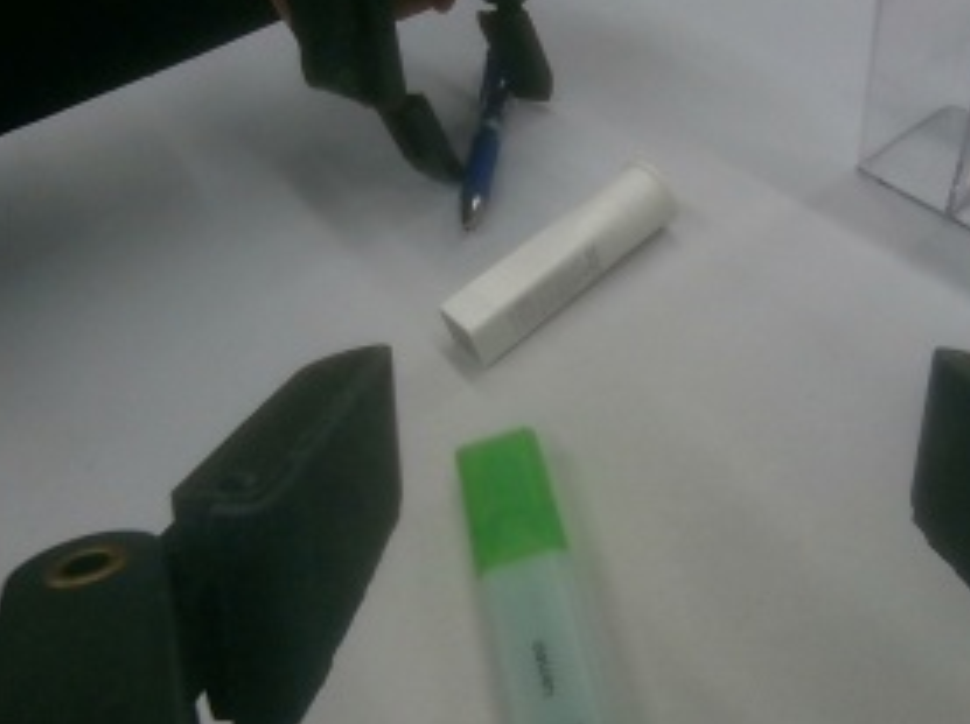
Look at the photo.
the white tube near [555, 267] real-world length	91 millimeters
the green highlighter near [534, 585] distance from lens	183 millimeters
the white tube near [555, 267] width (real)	25 millimeters
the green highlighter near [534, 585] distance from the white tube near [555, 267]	106 millimeters
